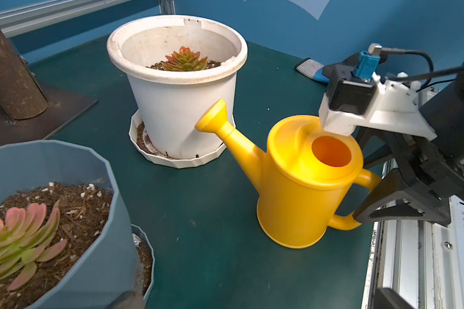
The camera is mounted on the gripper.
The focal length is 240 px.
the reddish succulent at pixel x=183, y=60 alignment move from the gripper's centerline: 10 centimetres to the left and 6 centimetres up
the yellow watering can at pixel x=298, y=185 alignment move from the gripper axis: 4 centimetres to the right and 3 centimetres down
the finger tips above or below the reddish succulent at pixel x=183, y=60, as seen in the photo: below
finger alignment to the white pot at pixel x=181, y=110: 9 centimetres to the left and 1 centimetre up
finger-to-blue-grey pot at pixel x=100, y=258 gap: 11 centimetres
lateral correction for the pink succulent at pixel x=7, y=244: left
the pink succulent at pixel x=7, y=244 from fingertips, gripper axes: 17 centimetres to the left, 3 centimetres down and 6 centimetres forward
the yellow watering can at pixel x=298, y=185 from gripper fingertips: 13 centimetres
